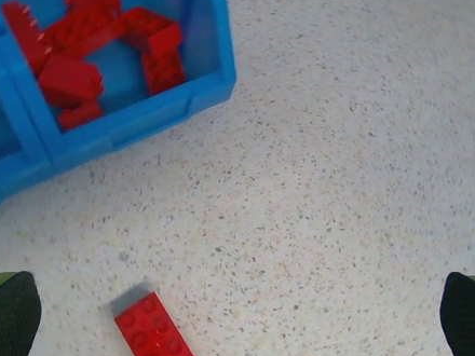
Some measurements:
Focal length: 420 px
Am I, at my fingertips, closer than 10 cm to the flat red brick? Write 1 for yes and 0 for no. 0
